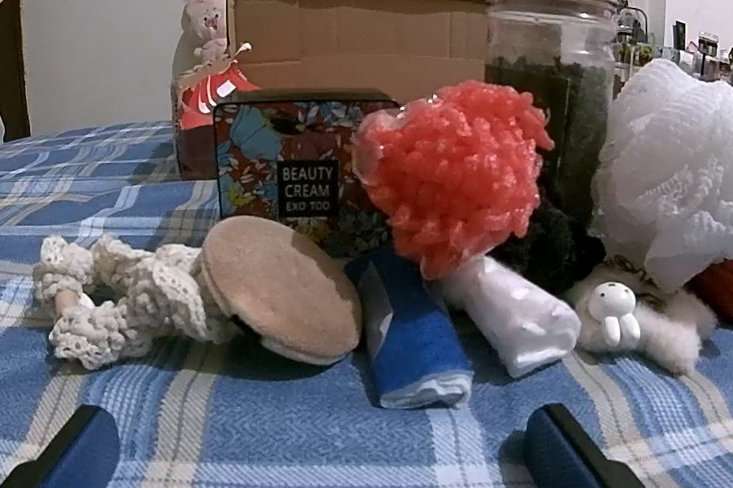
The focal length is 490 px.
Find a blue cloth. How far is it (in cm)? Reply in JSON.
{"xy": [419, 366], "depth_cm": 12.3}
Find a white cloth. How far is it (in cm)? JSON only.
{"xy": [530, 327], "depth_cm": 12.6}
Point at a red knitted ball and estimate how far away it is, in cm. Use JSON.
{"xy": [450, 163], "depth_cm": 12.4}
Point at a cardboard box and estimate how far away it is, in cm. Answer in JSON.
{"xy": [406, 45], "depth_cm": 49.2}
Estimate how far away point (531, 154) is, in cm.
13.0
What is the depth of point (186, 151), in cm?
27.6
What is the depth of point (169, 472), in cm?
10.1
